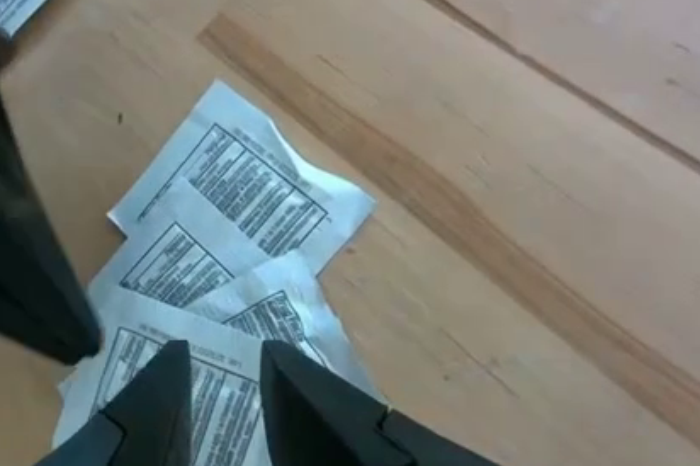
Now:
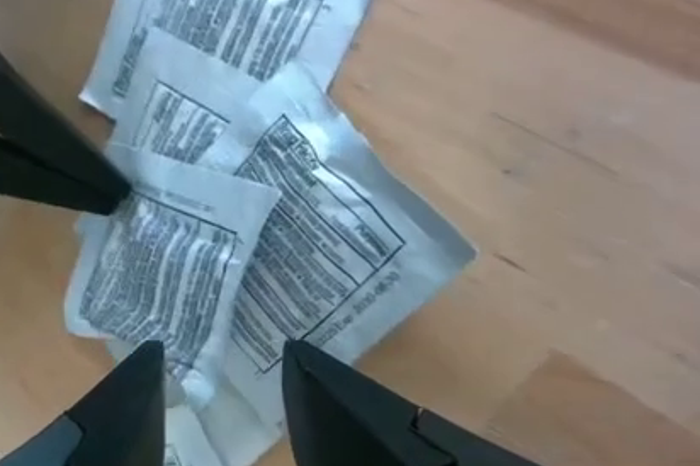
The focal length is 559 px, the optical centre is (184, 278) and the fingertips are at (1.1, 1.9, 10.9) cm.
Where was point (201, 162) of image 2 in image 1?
[200, 300]
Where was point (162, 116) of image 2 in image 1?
[172, 252]
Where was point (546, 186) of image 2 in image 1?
[472, 395]
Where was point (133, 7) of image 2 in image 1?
[175, 162]
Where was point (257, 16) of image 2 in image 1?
[275, 207]
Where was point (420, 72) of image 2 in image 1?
[394, 288]
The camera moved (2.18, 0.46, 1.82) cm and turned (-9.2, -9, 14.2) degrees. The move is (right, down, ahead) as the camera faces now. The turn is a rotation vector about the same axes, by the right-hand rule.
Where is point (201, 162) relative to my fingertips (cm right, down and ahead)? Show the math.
Match in image 1: (200, 300)
Lens distortion: small
Corrected for the turn = (200, 300) rotated by (9.2, 9, -14.2) degrees = (283, 194)
Parallax in x = 283 − 201 = 82 px
Pixels from centre = 283 − 184 = 99 px
Depth = (focal length × move right − pixels from centre × move ahead) / parallax = (559 × 2.18 − 99 × 1.82) / 82 = (1218.62 − 180.18) / 82 = 1038.44 / 82 = 12.7 cm
Right of the camera = (x − centre x) × depth / focal length = (201 − 184) × 12.7 / 559 = 0.4 cm
Down from the camera = (y − centre y) × depth / focal length = (162 − 278) × 12.7 / 559 = -2.6 cm
From the fingertips = (right, down, depth) − fingertips = (0.4, -2.6, 12.7) − (1.1, 1.9, 10.9) = (-0.7, -4.5, 1.8) cm
If I closed now, would that point be between the fingertips? no
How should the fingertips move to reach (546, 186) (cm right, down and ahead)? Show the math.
Match in image 1: (472, 395)
Lens distortion: small
Corrected for the turn = (472, 395) rotated by (9.2, 9, -14.2) degrees = (600, 220)
Parallax in x = 600 − 546 = 54 px
Pixels from centre = 600 − 184 = 416 px
Depth = (focal length × move right − pixels from centre × move ahead) / parallax = (559 × 2.18 − 416 × 1.82) / 54 = (1218.62 − 757.12) / 54 = 461.5 / 54 = 8.5 cm
Right of the camera = (x − centre x) × depth / focal length = (546 − 184) × 8.5 / 559 = 5.5 cm
Down from the camera = (y − centre y) × depth / focal length = (186 − 278) × 8.5 / 559 = -1.4 cm
From the fingertips = (right, down, depth) − fingertips = (5.5, -1.4, 8.5) − (1.1, 1.9, 10.9) = (4.4, -3.3, -2.4) cm
If I closed now, would that point be between the fingertips? no
